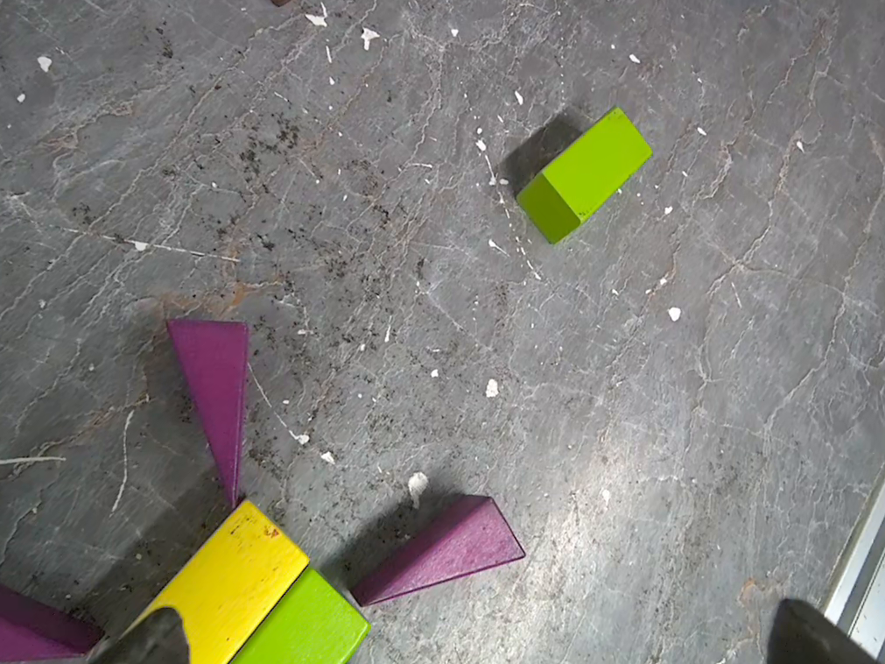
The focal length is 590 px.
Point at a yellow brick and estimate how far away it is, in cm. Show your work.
Position in the image: (249, 564)
Endpoints: (176, 574), (249, 635)
Span in the image = sqrt((249 - 176)^2 + (635 - 574)^2) = 95 px
Physical span ≈ 2.9 cm
Depth = focal length * physical span / span in the image = 590 * 2.9 / 95 = 18.0 cm
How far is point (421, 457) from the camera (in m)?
0.246
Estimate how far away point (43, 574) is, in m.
0.194
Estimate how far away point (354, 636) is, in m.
0.195
